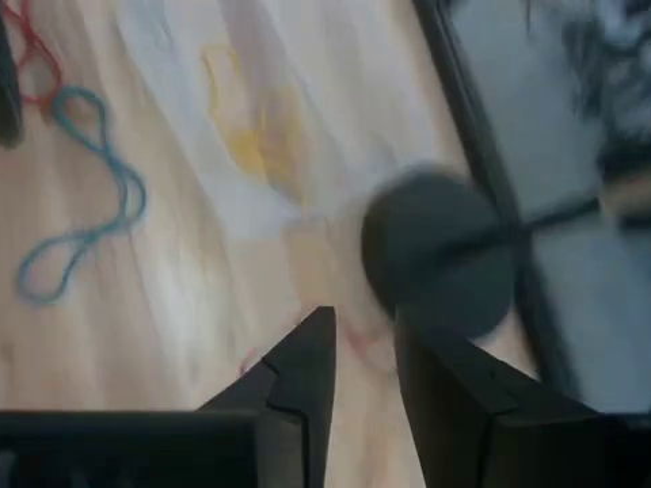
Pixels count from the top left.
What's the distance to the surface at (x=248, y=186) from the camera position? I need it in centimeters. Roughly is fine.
31 centimeters.
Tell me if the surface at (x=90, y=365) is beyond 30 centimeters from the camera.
Nope.
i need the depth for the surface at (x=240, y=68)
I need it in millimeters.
330 millimeters.
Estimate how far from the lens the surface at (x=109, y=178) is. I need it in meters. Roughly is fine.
0.26 meters.
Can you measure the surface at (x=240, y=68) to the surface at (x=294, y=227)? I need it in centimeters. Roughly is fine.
13 centimeters.
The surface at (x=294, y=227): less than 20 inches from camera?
Yep.
